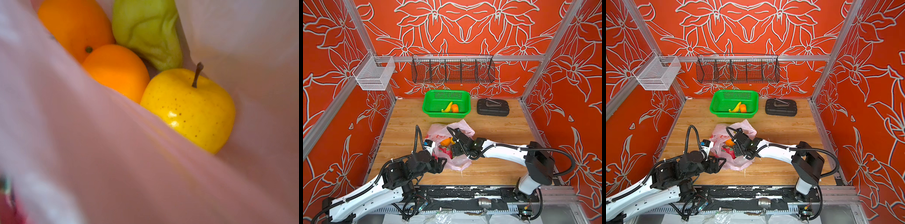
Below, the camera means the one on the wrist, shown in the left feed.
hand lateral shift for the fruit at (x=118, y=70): Left 21mm.
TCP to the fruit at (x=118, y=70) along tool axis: 66mm.
